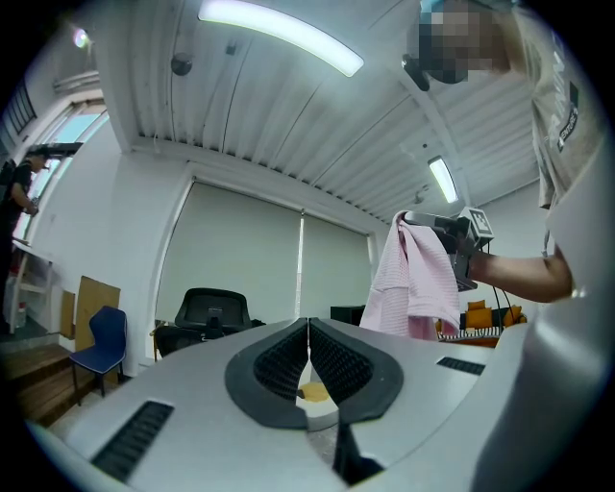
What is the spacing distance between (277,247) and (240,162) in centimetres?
133.8

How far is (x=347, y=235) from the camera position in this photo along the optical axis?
2917mm

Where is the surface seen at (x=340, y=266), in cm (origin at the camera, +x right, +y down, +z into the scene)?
(60.4, 36.0, 259.3)

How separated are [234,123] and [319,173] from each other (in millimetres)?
1341

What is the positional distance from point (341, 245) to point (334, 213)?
622mm

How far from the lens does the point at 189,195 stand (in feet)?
5.186

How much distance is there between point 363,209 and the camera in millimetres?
2941

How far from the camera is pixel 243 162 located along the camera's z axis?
1.809 meters

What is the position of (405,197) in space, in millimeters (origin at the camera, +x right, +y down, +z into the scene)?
(1877, -955, 2410)

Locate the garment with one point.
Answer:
(418,279)

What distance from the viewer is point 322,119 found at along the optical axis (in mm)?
1291

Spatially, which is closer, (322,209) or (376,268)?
(322,209)

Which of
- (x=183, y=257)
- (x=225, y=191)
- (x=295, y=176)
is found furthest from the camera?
(x=295, y=176)

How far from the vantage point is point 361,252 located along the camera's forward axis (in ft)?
9.941

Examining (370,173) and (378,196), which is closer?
(370,173)

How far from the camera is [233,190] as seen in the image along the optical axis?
6.293ft

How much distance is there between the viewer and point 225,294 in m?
0.605

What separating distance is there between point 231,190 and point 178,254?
113.1 cm
